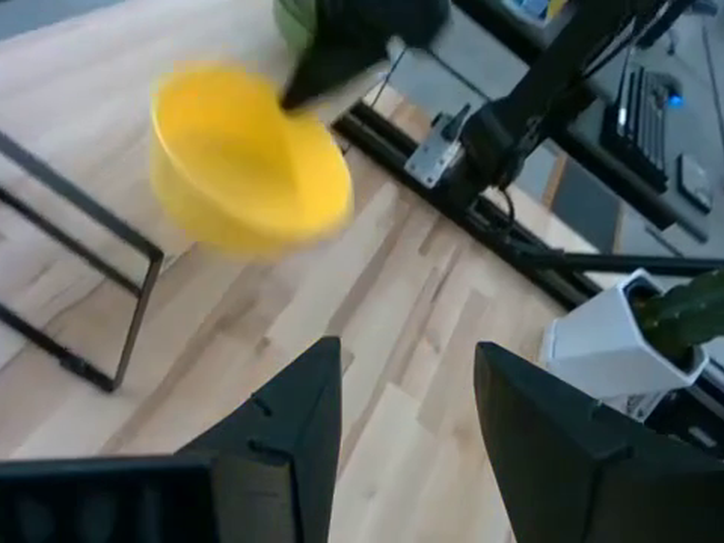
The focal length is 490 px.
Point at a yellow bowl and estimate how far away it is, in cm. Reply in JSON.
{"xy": [251, 174], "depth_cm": 31.0}
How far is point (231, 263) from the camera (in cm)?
50.3
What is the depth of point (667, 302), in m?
0.534
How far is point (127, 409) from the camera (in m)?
0.393
